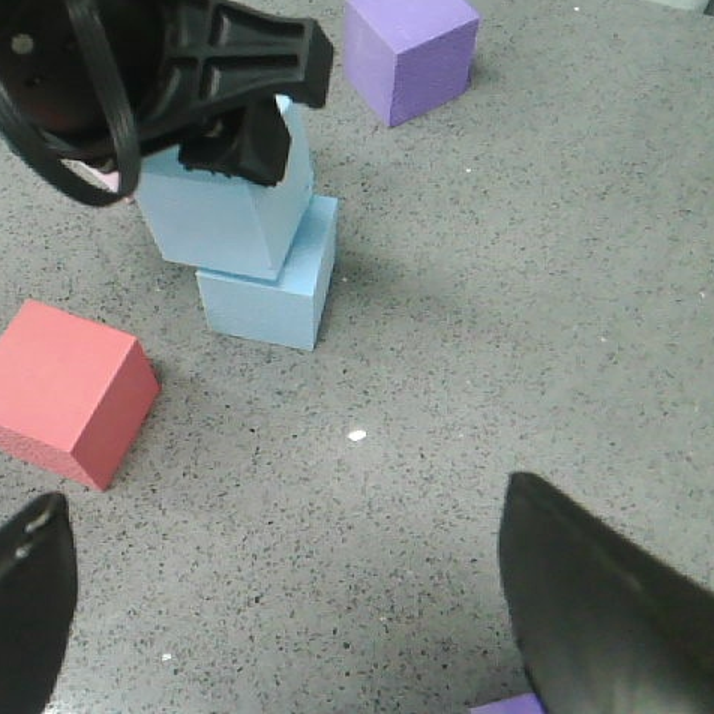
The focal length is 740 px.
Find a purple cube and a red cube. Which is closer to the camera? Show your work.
Purple cube: at (410, 42), depth ≈ 43.3 cm
Red cube: at (63, 392), depth ≈ 33.3 cm
Depths: 33.3 < 43.3
Closer to the camera: red cube
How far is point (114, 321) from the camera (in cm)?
41.9
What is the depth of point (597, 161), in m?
0.462
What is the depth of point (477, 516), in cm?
35.9
